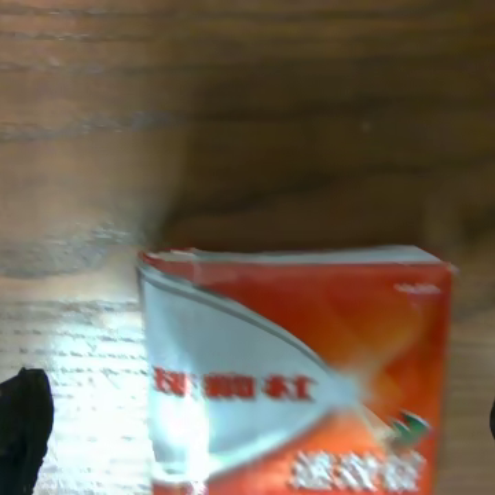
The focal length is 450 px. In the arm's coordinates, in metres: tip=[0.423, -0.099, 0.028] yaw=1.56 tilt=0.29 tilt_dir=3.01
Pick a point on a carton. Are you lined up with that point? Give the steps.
Carton: at (296, 377)
Where the gripper would land: (269, 396)
Offset right in the picture: about 0.007 m
Offset up in the picture: about 0.005 m
Picture right, in the arm's axes = (cos(yaw), sin(yaw)) = (cos(1.56), sin(1.56)) = (0.011, 1.000)
Picture up, in the arm's axes = (-sin(yaw), cos(yaw)) = (-1.000, 0.011)
Move = offset right * picture right + offset up * picture up = 0.007 * (0.011, 1.000) + 0.005 * (-1.000, 0.011) = (-0.005, 0.007) m
Target = tip + move = (0.423, -0.099) + (-0.005, 0.007) = (0.418, -0.092) m
Distance to move = sqrt((-0.005)^2 + 0.007^2) = 0.009 m
Lined up (within 0.02 m)? 0.009 < 0.02, so yes
